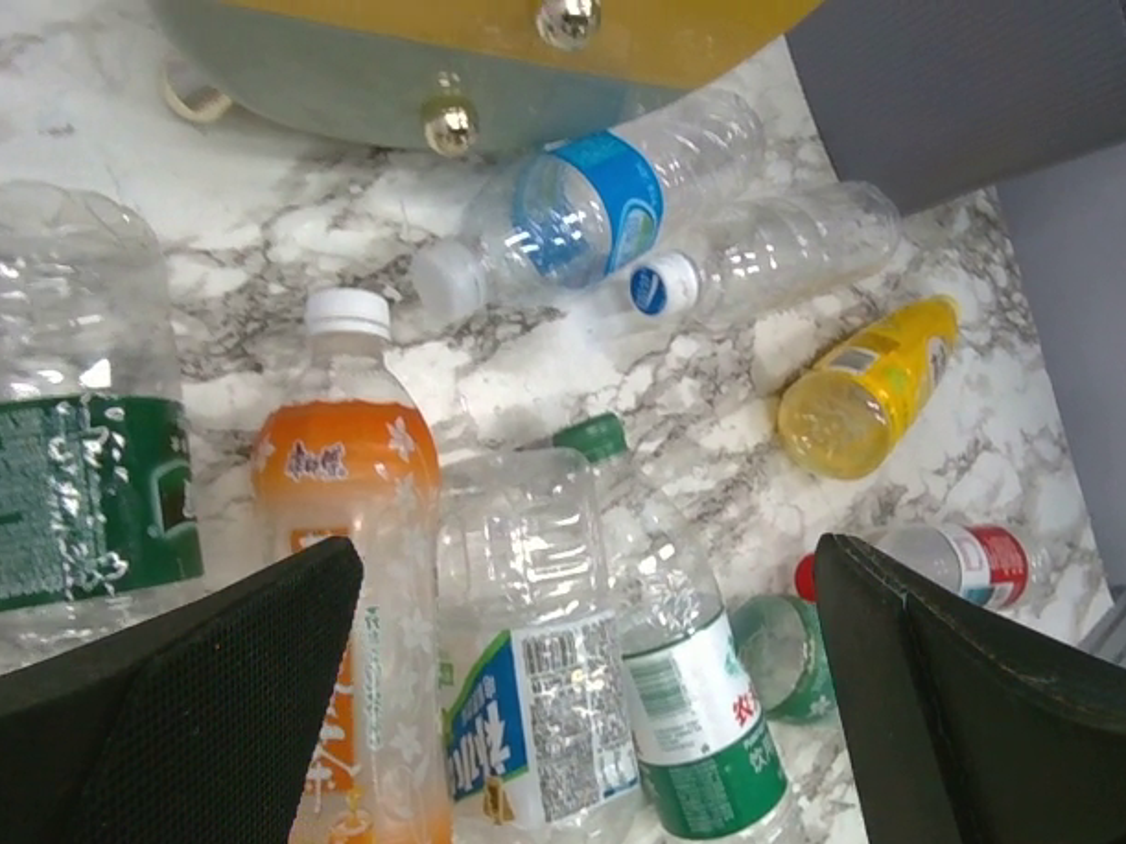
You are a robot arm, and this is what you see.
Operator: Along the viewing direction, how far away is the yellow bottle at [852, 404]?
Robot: roughly 17.8 inches
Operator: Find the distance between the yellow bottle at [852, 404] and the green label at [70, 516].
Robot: roughly 14.6 inches
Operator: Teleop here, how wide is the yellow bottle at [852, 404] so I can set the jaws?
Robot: roughly 2.4 inches
